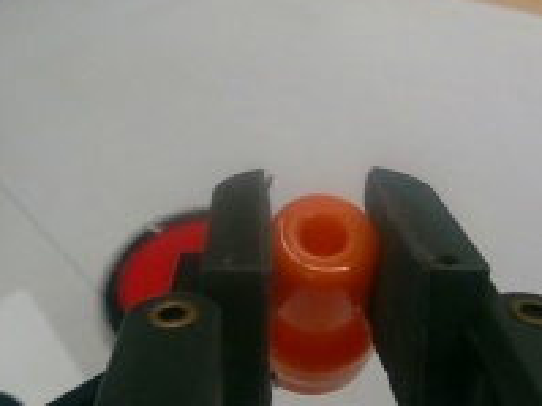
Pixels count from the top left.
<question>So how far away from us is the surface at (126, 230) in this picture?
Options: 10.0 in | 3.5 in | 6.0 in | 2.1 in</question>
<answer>10.0 in</answer>
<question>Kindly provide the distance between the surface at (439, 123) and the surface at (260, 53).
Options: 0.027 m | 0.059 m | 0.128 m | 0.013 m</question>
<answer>0.128 m</answer>
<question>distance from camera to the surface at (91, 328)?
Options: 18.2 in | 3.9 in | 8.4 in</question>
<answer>8.4 in</answer>
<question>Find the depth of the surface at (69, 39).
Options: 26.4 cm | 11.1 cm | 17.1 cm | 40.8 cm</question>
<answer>40.8 cm</answer>
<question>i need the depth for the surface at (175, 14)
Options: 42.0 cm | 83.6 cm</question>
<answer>42.0 cm</answer>
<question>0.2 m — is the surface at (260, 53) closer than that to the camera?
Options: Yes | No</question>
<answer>No</answer>
